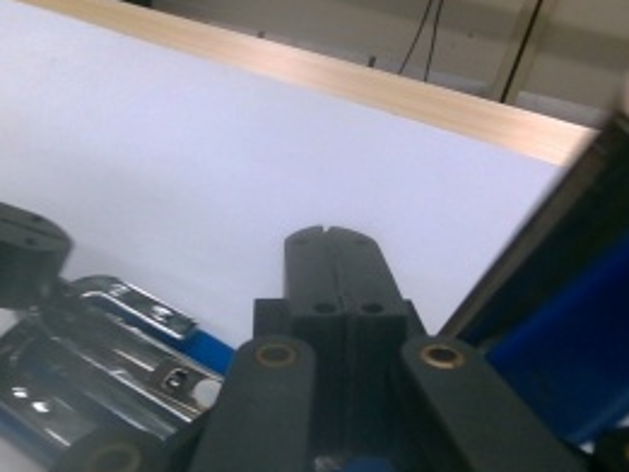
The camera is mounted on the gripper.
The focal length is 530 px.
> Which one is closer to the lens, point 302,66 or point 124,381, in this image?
Point 124,381 is in front.
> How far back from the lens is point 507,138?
Looks like 34.9cm.
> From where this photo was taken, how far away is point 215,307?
19.1cm.
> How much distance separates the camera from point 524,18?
The camera is 125.5cm from point 524,18.
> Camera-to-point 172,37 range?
It's about 41.2cm away.
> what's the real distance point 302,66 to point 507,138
My estimate is 15.8cm.
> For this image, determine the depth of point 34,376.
14.2cm from the camera.
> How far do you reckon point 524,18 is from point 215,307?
Straight line: 130.1cm.
